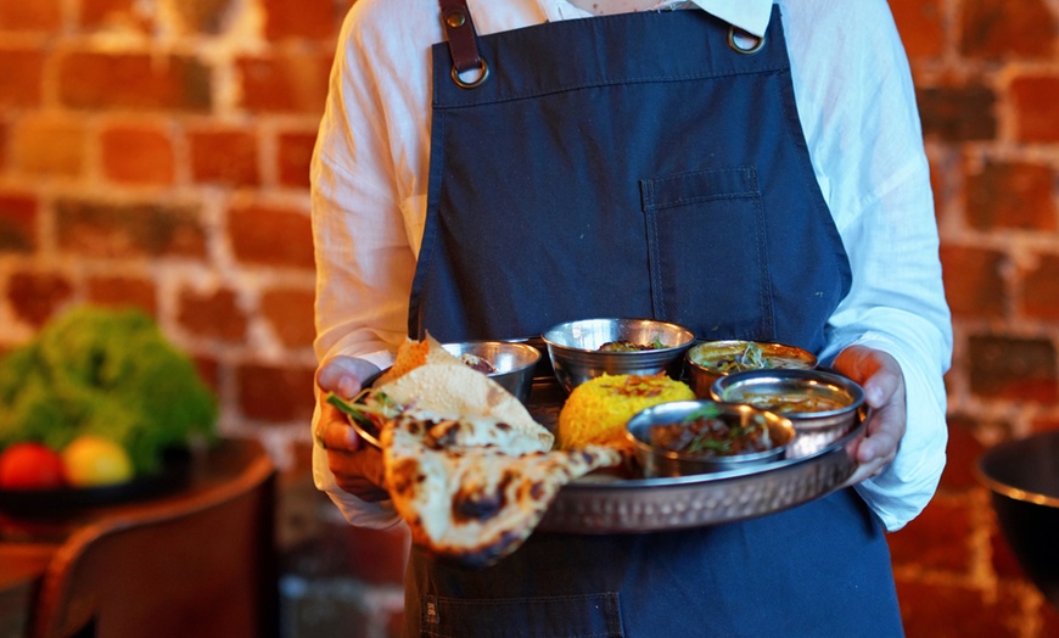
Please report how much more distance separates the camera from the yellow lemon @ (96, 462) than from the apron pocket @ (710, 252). 0.56 meters farther.
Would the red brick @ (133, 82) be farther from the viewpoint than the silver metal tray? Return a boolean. True
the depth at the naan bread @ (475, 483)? Around 1.16 meters.
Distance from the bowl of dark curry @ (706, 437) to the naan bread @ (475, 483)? Estimated: 0.17 meters.
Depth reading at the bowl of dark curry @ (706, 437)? 1.20 meters.
